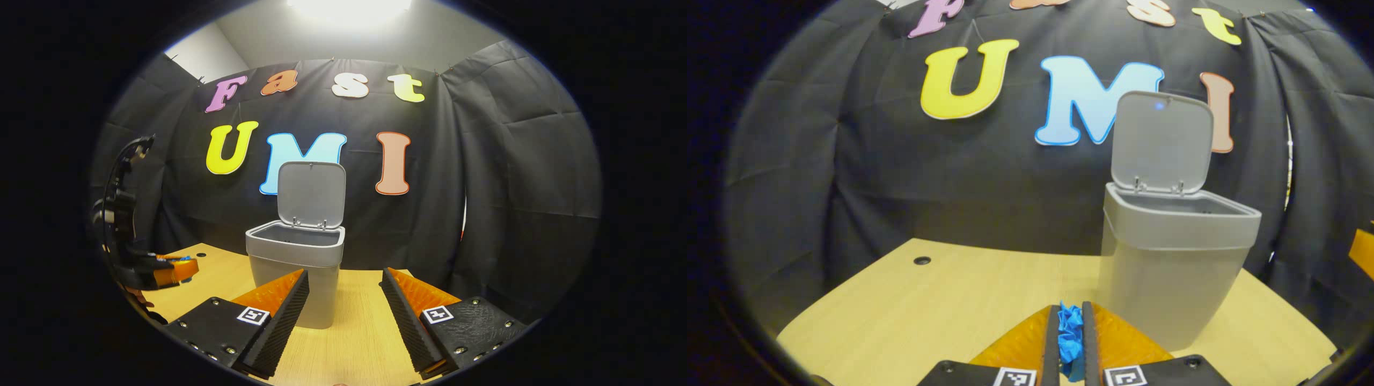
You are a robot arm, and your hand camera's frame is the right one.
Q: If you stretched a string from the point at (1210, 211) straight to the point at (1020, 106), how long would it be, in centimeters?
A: About 64.3 centimeters.
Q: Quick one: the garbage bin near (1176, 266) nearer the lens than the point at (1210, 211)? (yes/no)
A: Yes.
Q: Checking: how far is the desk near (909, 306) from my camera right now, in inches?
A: About 17.9 inches.
